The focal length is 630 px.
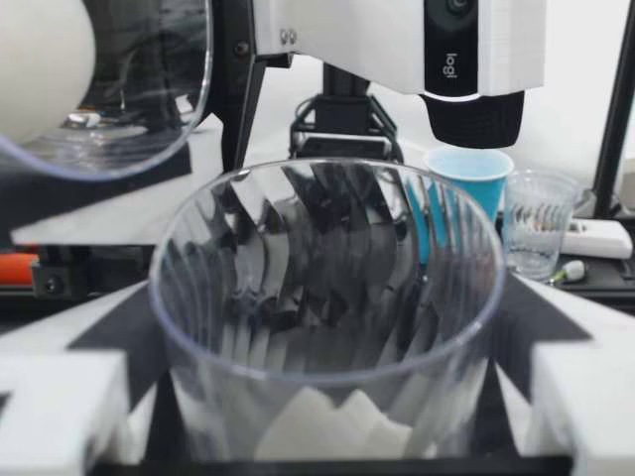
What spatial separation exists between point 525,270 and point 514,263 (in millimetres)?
16

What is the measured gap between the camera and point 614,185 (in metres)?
0.753

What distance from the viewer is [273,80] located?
86.4 cm

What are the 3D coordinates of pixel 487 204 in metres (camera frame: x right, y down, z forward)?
(0.154, -0.030, 0.648)

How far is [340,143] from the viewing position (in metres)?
0.565

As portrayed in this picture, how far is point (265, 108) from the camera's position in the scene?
2.900 feet

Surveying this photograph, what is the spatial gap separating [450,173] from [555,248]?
135mm

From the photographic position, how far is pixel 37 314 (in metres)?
0.616

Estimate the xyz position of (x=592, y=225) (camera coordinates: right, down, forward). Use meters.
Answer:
(0.294, -0.010, 0.728)

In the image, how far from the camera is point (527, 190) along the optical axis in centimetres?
67.2

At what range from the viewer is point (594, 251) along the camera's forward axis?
709 millimetres

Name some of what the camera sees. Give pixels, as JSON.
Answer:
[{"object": "ball", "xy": [40, 64]}]

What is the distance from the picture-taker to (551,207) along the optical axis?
655 mm
